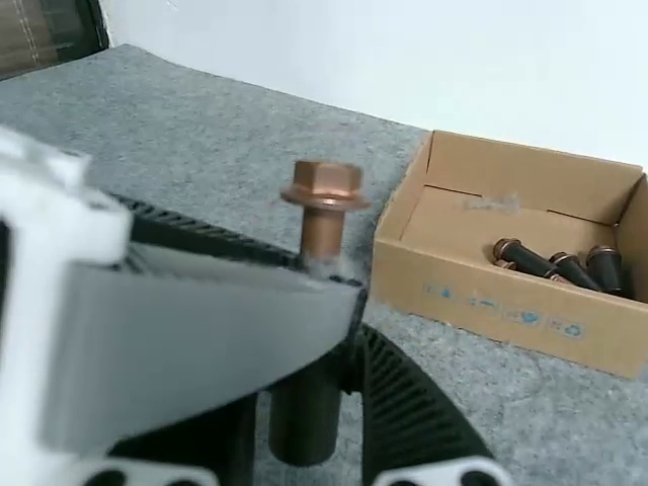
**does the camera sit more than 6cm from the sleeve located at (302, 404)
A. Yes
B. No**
A

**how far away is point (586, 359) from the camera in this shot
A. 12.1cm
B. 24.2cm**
B

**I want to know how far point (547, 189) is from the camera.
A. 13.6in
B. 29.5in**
A

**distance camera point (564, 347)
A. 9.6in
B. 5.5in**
A

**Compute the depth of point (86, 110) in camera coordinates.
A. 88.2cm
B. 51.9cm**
B

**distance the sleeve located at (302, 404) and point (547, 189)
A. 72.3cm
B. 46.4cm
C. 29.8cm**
C

